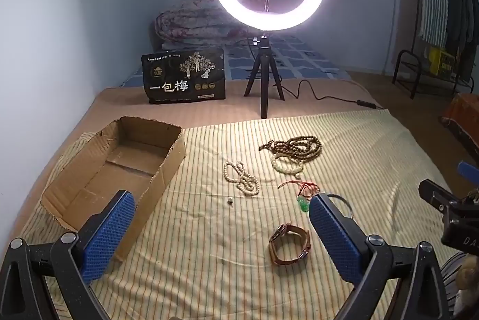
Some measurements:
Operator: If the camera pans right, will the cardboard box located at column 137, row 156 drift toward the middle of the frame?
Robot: no
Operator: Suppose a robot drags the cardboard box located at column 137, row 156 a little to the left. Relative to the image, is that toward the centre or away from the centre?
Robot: away from the centre
